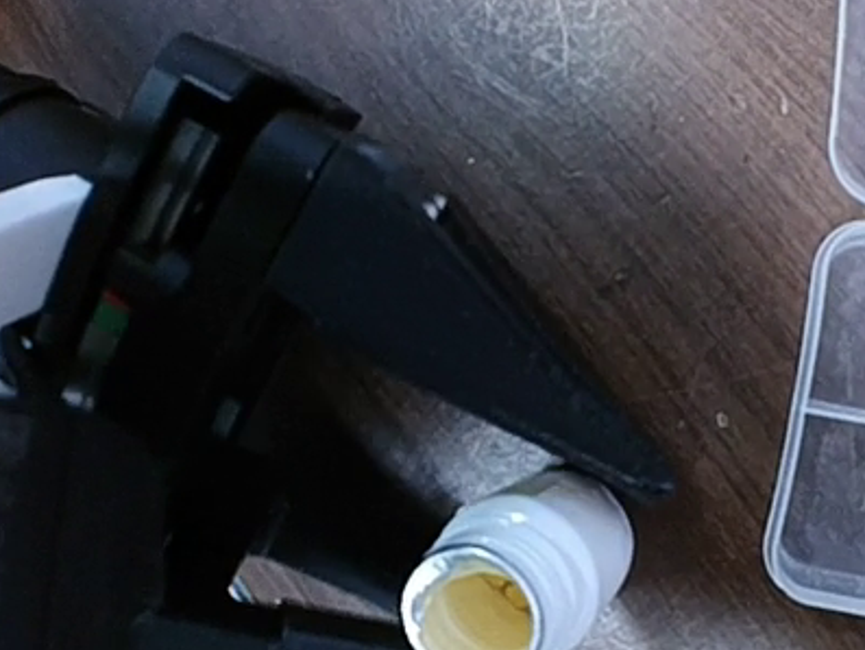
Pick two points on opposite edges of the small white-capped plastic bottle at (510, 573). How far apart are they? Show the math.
True span ≈ 2.7 cm
Endpoints: (447, 528), (589, 629)
Span in pixels = √((589 − 447)² + (629 − 528)²) = 174 px
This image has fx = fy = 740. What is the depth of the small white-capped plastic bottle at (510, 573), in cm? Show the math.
Distance from the camera = focal length × true span / span in pixels = 740 × 2.7 / 174 = 11.5 cm
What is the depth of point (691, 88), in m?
0.130
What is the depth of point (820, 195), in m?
0.124
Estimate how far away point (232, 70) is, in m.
0.086
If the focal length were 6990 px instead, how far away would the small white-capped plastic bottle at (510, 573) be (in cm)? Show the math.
Distance from the camera = focal length × true span / span in pixels = 6990 × 2.7 / 174 = 108.5 cm
